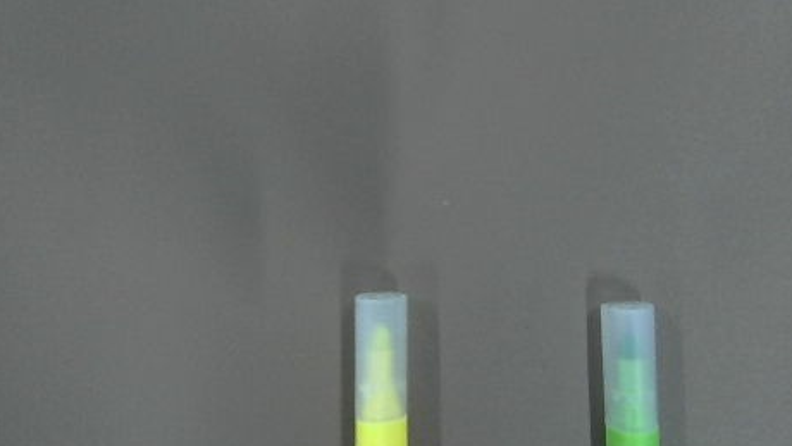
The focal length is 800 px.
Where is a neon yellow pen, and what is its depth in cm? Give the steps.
Location: (381, 312)
Edges: (355, 421), (407, 421)
Size in the image = 407 - 355 = 52 px
Real size ≈ 1.5 cm
Distance from the camera = focal length · real size / size in the image = 800 · 1.5 / 52 = 23.1 cm
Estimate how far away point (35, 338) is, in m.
0.245
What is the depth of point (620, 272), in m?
0.242
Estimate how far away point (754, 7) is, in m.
0.243
